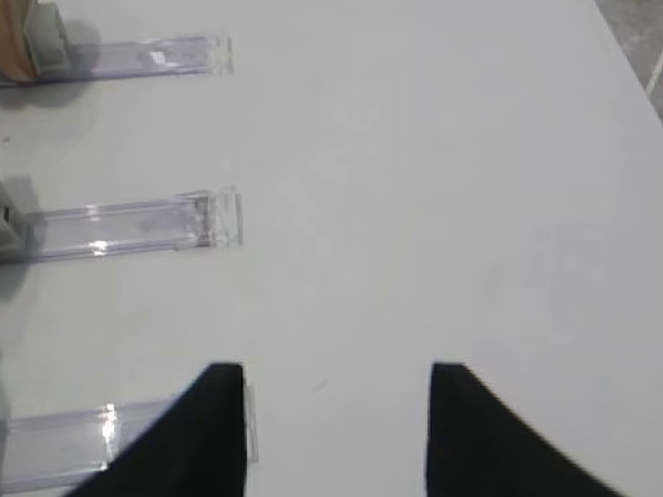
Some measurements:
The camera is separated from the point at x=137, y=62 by 0.490 m.
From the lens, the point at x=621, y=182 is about 0.424 m away.
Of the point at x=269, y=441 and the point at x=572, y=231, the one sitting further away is the point at x=572, y=231.
